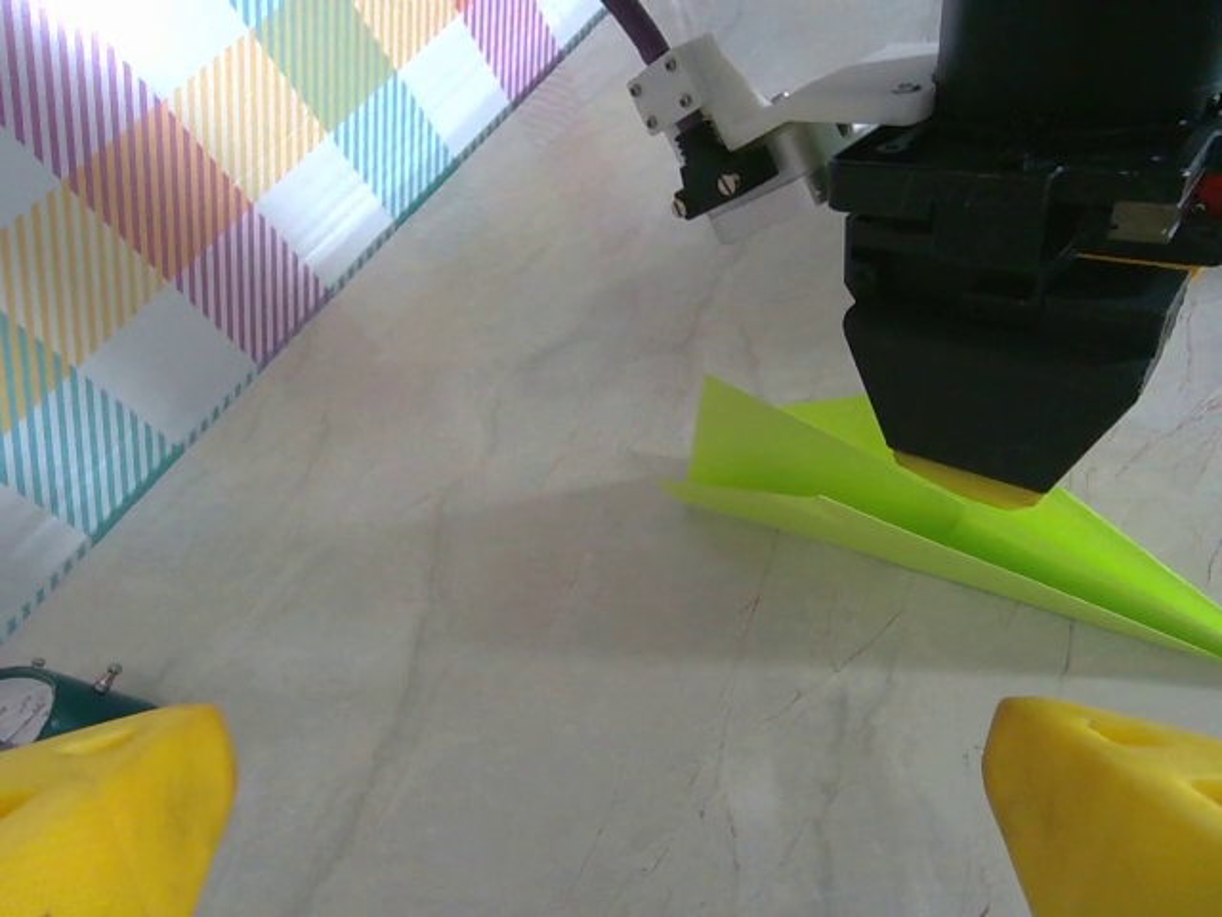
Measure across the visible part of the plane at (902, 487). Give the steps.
Actual span ≈ 16.2 cm
Opposite edges: (697, 426), (1168, 567)
Apparent span = √((1168 − 697)² + (567 − 426)²) = 492 px
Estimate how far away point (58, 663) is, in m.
0.446
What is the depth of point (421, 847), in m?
0.272
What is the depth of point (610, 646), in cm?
29.1
